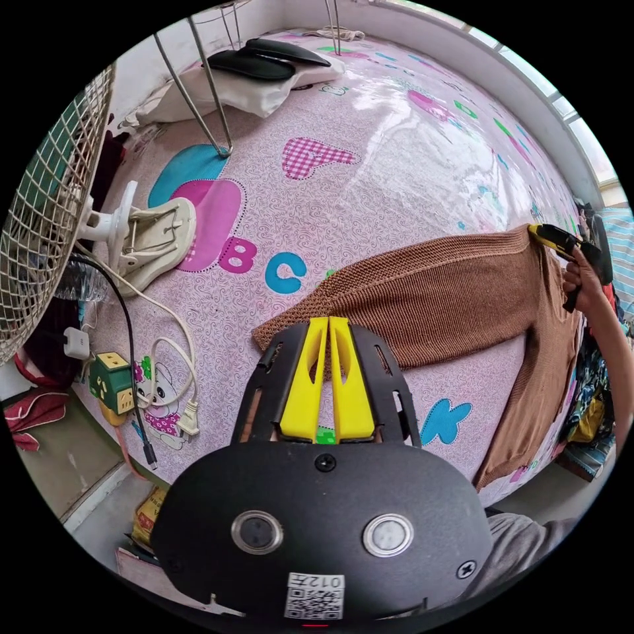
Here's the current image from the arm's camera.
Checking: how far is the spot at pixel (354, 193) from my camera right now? roughly 7.3 in
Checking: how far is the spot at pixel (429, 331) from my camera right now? roughly 7.5 in
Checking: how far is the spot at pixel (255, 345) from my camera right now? roughly 7.3 in
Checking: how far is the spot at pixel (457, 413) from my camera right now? roughly 8.1 in
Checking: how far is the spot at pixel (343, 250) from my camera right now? roughly 7.4 in
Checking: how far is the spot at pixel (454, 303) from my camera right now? roughly 7.4 in
